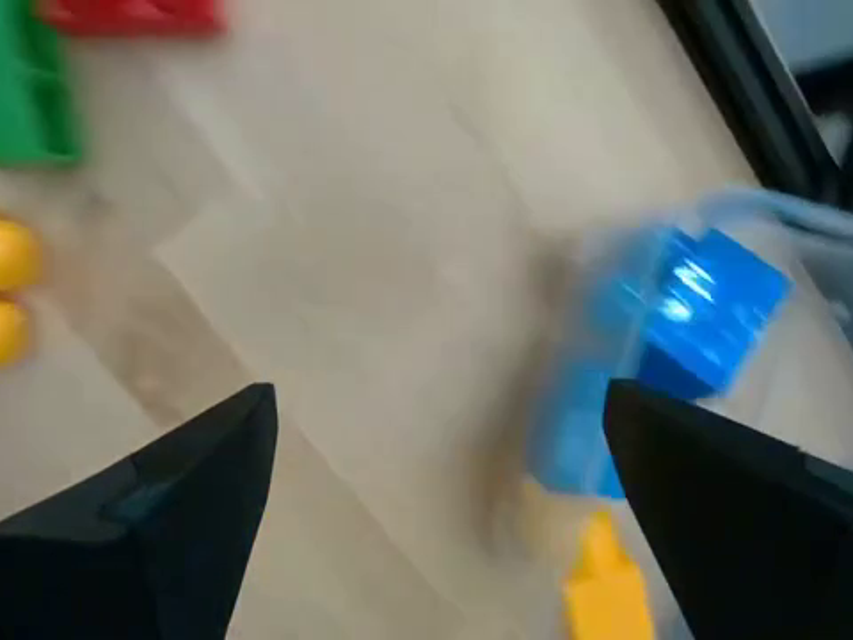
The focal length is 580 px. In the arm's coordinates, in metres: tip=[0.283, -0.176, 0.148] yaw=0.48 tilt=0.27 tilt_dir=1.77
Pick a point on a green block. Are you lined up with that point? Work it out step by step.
Green block: pixel (11, 123)
Where the gripper would land: (379, 326)
Offset right in the image ≈ -0.135 m
Offset up in the image ≈ 0.077 m
Image right, in the arm's axes = (cos(yaw), sin(yaw)) = (cos(0.48), sin(0.48)) = (0.887, 0.462)
Image up, in the arm's axes = (-sin(yaw), cos(yaw)) = (-0.462, 0.887)
Move = offset right × image right + offset up × image up = -0.135 × (0.887, 0.462) + 0.077 × (-0.462, 0.887) = (-0.155, 0.006) m
Goal = tip + move = (0.283, -0.176) + (-0.155, 0.006) = (0.128, -0.170) m
Length of the move = √((-0.155)² + 0.006²) = 0.155 m
Lined up (within 0.02 m)? 0.155 ≥ 0.02, so no
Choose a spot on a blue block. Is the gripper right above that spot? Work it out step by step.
Blue block: pixel (725, 290)
Where the gripper would land: (379, 326)
Offset right in the image ≈ 0.131 m
Offset up in the image ≈ 0.018 m
Image right, in the arm's axes = (cos(yaw), sin(yaw)) = (cos(0.48), sin(0.48)) = (0.887, 0.462)
Image up, in the arm's axes = (-sin(yaw), cos(yaw)) = (-0.462, 0.887)
Move = offset right × image right + offset up × image up = 0.131 × (0.887, 0.462) + 0.018 × (-0.462, 0.887) = (0.108, 0.076) m
Goal = tip + move = (0.283, -0.176) + (0.108, 0.076) = (0.391, -0.100) m
Length of the move = √(0.108² + 0.076²) = 0.132 m
Lined up (within 0.02 m)? 0.132 ≥ 0.02, so no
